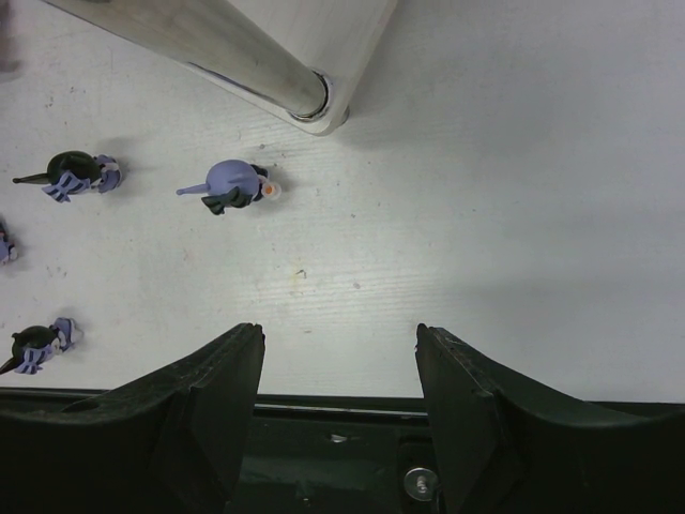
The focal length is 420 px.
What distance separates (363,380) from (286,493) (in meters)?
0.14

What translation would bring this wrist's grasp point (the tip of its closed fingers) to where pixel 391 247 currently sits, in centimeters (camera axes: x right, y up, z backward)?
(4.1, 2.5, -16.7)

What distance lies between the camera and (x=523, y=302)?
302 millimetres

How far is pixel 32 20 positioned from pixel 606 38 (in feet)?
1.43

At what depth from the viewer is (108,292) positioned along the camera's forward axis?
38.1 centimetres

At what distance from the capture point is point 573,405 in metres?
0.07

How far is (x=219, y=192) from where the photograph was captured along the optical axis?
11.13 inches

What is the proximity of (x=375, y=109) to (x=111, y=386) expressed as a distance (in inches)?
13.75

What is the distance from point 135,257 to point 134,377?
0.12 meters

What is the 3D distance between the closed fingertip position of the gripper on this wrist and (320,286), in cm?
18.6

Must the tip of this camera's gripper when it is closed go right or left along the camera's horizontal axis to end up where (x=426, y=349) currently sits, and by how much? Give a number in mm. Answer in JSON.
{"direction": "right", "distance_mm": 30}

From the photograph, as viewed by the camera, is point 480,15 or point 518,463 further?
point 480,15

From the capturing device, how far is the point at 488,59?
27.9 centimetres

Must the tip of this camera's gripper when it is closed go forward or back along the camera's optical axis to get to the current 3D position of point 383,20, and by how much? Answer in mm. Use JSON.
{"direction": "forward", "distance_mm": 86}

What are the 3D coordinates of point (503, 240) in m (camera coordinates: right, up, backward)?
(0.116, 0.011, -0.298)

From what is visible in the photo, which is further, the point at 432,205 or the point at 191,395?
the point at 432,205

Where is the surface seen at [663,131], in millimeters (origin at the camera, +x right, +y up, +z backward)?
(205, 79, -264)

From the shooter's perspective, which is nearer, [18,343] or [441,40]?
[441,40]

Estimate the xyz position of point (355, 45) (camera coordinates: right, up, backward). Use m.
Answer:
(0.009, 0.118, -0.235)

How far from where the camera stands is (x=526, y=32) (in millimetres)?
271

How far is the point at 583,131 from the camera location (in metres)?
0.27

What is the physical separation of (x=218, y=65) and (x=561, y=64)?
0.23 m

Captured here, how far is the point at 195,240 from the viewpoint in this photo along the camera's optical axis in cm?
35.2

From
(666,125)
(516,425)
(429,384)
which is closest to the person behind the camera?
(516,425)

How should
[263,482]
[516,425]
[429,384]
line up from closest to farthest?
[516,425] → [429,384] → [263,482]

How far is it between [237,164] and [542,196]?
0.688ft

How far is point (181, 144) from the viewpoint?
1.111 ft
